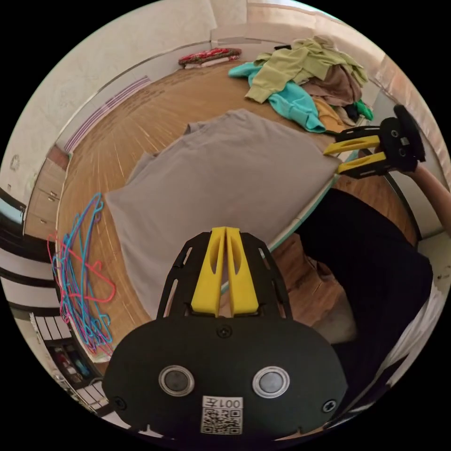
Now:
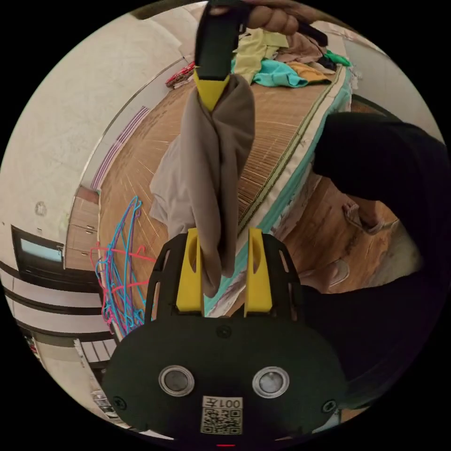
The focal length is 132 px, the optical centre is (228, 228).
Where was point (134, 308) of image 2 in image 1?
[90, 317]
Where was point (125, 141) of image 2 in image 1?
[113, 107]
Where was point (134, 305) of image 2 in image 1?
[91, 313]
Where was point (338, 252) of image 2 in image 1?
[289, 284]
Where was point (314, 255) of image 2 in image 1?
hidden
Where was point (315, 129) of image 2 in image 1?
[309, 205]
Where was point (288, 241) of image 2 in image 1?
hidden
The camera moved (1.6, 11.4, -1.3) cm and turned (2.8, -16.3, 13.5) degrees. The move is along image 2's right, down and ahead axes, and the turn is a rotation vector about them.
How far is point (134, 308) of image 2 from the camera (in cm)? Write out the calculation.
Same point in image 1: (90, 317)
Lens distortion: too large to triangulate
Estimated depth ≈ 28.8 cm
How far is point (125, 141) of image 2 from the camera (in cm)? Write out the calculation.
Same point in image 1: (113, 107)
Lens distortion: too large to triangulate
Estimated depth ≈ 112.4 cm
